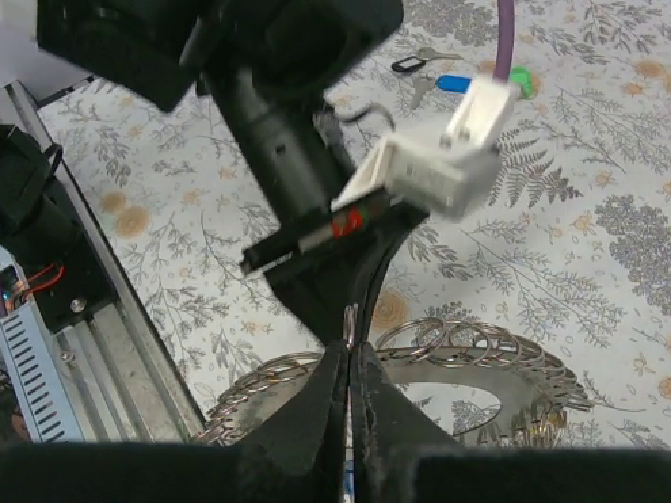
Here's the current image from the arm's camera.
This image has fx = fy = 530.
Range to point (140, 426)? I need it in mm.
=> Approx. 449mm
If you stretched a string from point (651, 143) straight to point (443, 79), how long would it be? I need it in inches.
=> Approx. 9.0in
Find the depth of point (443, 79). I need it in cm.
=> Approx. 61.1cm
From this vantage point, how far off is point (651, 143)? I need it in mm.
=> Approx. 526mm
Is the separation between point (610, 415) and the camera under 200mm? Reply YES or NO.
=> NO
